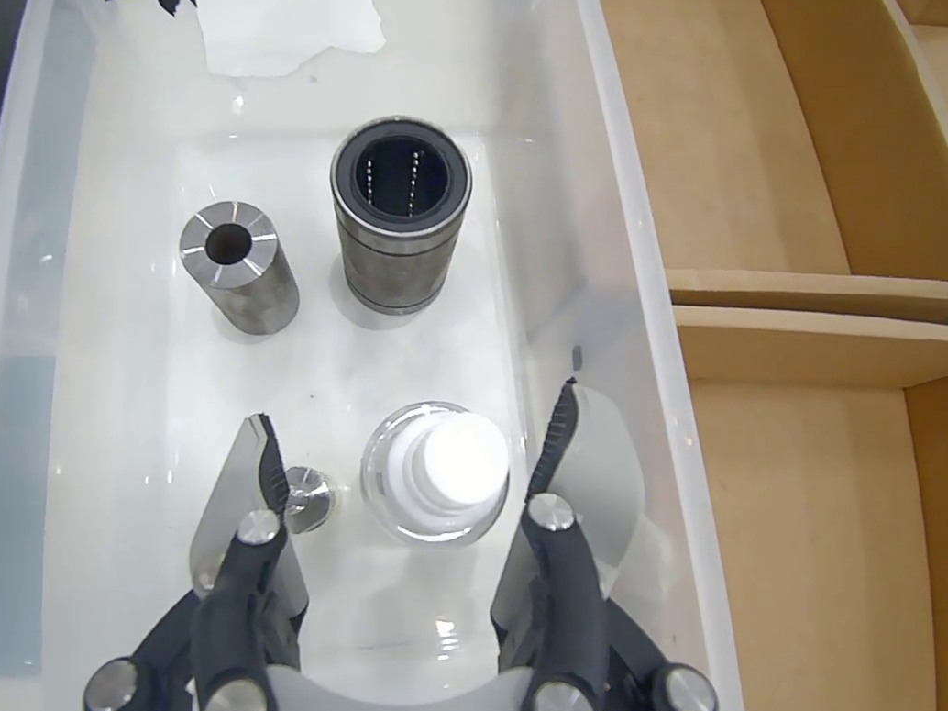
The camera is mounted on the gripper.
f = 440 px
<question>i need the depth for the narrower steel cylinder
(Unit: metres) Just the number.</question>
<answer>0.168</answer>
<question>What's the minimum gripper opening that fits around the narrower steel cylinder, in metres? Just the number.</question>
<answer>0.036</answer>
